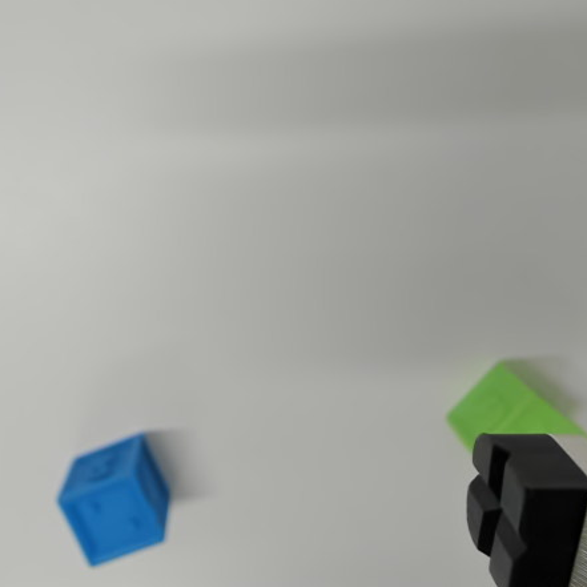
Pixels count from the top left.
1. Jaw opening for the blue cube at column 115, row 498? Measure in centimetres.
7.0 centimeters
2. Estimate the camera's range to the blue cube at column 115, row 498. Measure in centimetres.
43.3 centimeters
3. Kindly provide the distance between the blue cube at column 115, row 498 and the green cube at column 506, row 407. Measure in centimetres.
24.9 centimeters
